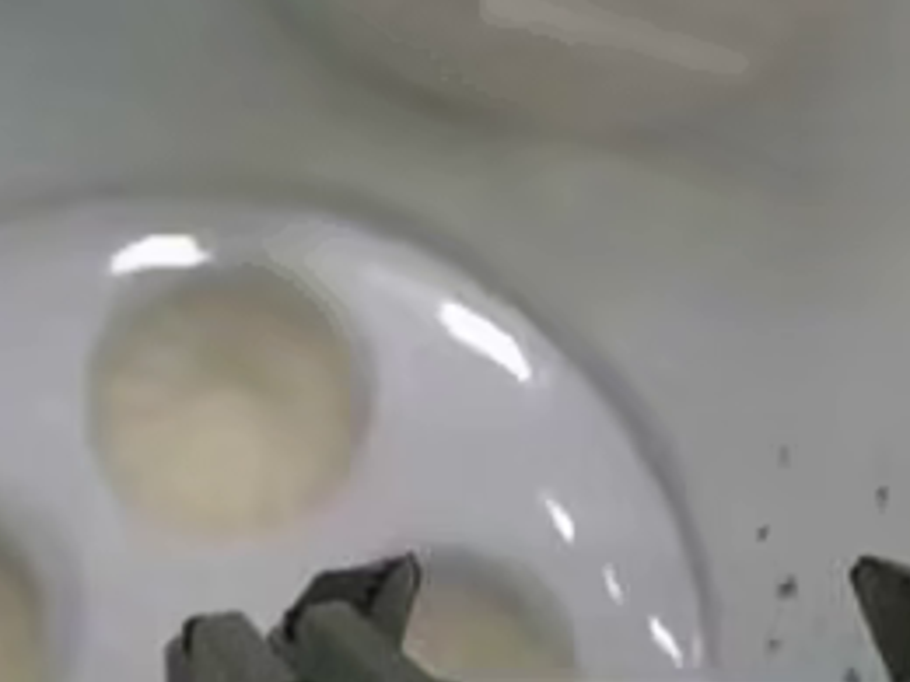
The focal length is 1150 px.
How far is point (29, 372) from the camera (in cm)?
34.9
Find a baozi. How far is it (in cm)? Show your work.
Pixel: (225, 400)
Edge pixels: (107, 473), (342, 335)
Size in pixels = √((342 − 107)² + (473 − 335)²) = 273 px
True size ≈ 8.3 cm
Distance from the camera = focal length × true size ÷ size in pixels = 1150 × 8.3 ÷ 273 = 35.0 cm
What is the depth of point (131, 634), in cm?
34.4
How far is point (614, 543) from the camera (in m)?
0.385
